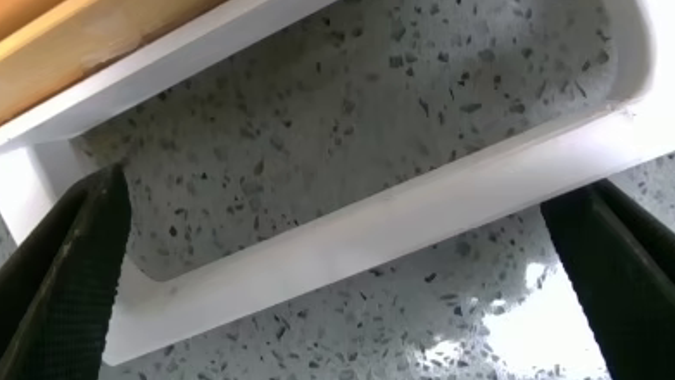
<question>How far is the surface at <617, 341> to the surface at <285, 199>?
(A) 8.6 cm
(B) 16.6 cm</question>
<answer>(A)</answer>
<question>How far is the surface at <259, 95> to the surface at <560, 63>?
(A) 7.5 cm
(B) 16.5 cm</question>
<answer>(A)</answer>
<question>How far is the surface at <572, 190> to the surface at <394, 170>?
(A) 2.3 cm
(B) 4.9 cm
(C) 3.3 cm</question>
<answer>(B)</answer>
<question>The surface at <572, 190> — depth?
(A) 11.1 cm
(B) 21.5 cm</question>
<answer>(A)</answer>
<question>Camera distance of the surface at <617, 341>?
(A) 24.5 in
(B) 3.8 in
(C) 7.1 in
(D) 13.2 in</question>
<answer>(B)</answer>
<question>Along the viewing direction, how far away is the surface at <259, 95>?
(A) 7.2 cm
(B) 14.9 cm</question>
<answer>(B)</answer>
